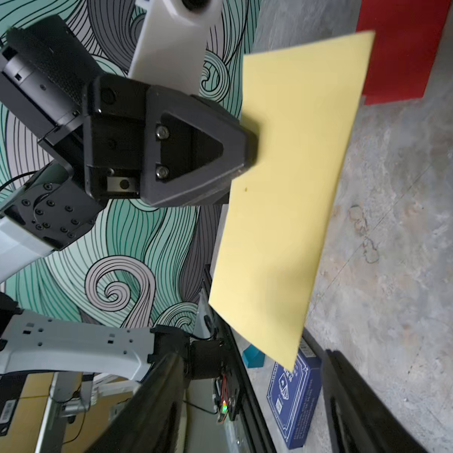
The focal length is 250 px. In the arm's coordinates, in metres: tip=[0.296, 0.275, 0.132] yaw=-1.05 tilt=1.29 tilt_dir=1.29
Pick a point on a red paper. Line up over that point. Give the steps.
Red paper: at (408, 22)
Where the gripper would land: (288, 365)
Error right in the picture ≈ 0.013 m
Error up in the picture ≈ 0.208 m
Picture right, in the arm's axes = (cos(yaw), sin(yaw)) = (cos(-1.05), sin(-1.05)) = (0.498, -0.867)
Picture up, in the arm's axes = (-sin(yaw), cos(yaw)) = (0.867, 0.498)
Move = error right * picture right + error up * picture up = 0.013 * (0.498, -0.867) + 0.208 * (0.867, 0.498) = (0.187, 0.092) m
Target = tip + move = (0.296, 0.275) + (0.187, 0.092) = (0.483, 0.367) m
Distance to move = sqrt(0.187^2 + 0.092^2) = 0.208 m
Lined up to begin with (within 0.02 m)? 0.208 >= 0.02, so no
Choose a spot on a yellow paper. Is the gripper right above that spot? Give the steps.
Yellow paper: at (302, 83)
Where the gripper would land: (288, 365)
Error right in the picture ≈ 0.031 m
Error up in the picture ≈ 0.099 m
Picture right, in the arm's axes = (cos(yaw), sin(yaw)) = (cos(-1.05), sin(-1.05)) = (0.498, -0.867)
Picture up, in the arm's axes = (-sin(yaw), cos(yaw)) = (0.867, 0.498)
Move = error right * picture right + error up * picture up = 0.031 * (0.498, -0.867) + 0.099 * (0.867, 0.498) = (0.101, 0.022) m
Target = tip + move = (0.296, 0.275) + (0.101, 0.022) = (0.397, 0.297) m
Distance to move = sqrt(0.101^2 + 0.022^2) = 0.103 m
Lined up (within 0.02 m)? 0.103 >= 0.02, so no
